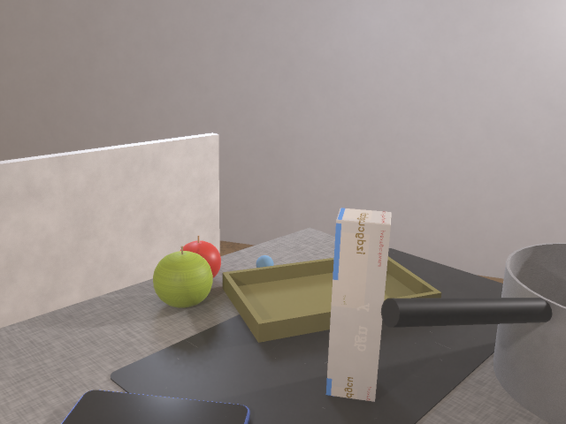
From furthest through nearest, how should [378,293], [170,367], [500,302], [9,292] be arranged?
[9,292]
[170,367]
[378,293]
[500,302]

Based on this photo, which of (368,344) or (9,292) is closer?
(368,344)

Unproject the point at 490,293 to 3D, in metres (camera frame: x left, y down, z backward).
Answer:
(-0.281, 0.111, -0.762)

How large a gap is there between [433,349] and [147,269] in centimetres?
64.9

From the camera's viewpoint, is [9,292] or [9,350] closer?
[9,350]

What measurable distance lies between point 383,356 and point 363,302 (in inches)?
5.26

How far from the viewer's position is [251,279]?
76.1cm

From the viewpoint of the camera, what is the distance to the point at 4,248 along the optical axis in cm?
89.7

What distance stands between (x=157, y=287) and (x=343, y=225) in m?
0.292

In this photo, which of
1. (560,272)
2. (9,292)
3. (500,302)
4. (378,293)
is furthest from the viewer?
(9,292)

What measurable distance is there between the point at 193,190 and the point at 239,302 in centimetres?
49.7

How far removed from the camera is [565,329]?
481 millimetres

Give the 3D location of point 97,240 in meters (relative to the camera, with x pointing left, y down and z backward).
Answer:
(0.333, 0.052, -1.012)

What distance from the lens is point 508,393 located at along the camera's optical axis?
551 mm

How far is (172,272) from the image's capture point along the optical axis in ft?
2.198

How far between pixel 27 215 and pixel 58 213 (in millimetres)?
51

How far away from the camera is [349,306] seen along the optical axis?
506 millimetres

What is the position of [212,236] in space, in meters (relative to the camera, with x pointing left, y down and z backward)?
(0.151, 0.052, -1.207)

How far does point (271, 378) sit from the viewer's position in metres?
0.563

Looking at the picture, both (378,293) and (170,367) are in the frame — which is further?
(170,367)

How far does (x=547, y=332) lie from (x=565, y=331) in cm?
1.7

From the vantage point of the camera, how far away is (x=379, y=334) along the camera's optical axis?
1.669 feet

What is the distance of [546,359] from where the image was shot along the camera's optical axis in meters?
0.502
